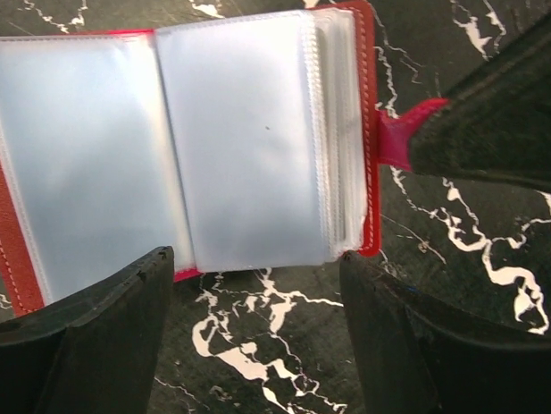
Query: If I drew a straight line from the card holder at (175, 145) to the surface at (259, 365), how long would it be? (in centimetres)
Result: It comes to 12.3 centimetres.
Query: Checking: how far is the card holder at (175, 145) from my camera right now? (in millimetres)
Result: 143 millimetres, roughly.
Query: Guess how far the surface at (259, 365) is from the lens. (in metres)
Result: Roughly 0.200 metres.
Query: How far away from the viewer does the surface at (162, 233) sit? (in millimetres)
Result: Approximately 151 millimetres.
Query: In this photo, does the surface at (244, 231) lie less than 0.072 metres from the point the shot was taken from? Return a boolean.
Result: False
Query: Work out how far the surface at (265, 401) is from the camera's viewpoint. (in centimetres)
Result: The camera is 20.7 centimetres from the surface at (265, 401).
